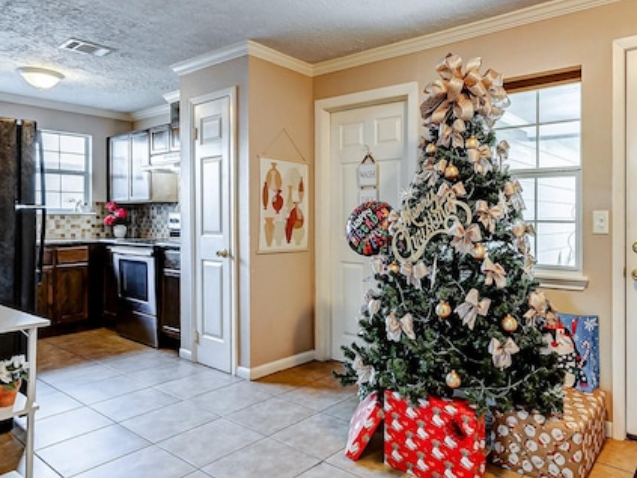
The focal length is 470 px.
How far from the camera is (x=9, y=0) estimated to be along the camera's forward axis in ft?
9.45

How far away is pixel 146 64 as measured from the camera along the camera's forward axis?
399 centimetres

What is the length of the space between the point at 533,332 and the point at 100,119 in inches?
221

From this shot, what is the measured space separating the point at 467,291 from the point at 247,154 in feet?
6.52

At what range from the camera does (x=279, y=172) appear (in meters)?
3.66

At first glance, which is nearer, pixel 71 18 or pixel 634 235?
pixel 634 235

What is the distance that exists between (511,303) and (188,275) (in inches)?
106

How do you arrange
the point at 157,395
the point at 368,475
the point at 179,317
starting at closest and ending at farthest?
1. the point at 368,475
2. the point at 157,395
3. the point at 179,317

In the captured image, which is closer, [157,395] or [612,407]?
[612,407]

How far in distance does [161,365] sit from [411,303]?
2.52 m

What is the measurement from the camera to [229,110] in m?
3.56

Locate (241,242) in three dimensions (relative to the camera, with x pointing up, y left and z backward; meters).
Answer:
(-0.01, 0.54, -3.54)

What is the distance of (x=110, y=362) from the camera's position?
4.15 meters

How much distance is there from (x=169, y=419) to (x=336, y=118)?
7.86 feet

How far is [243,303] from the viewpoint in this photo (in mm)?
3554

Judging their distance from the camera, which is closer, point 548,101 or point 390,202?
point 548,101

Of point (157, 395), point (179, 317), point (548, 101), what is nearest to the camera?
point (548, 101)

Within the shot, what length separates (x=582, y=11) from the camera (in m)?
2.39

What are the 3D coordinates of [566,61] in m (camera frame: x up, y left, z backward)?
(1.01, -1.41, -2.46)

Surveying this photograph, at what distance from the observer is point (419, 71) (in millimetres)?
3174

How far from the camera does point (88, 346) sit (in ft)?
15.5

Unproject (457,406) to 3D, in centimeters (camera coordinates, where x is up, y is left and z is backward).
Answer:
(-73, -61, -205)

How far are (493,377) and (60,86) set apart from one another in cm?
478
